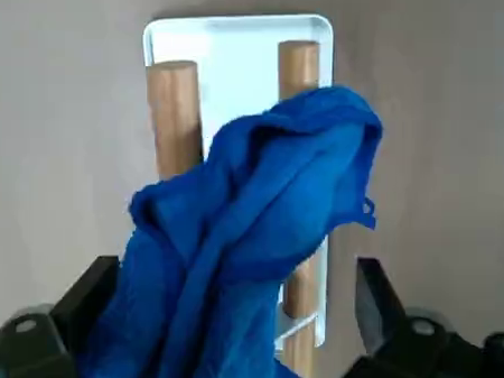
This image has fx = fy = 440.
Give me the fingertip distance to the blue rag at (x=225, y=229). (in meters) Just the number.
0.040
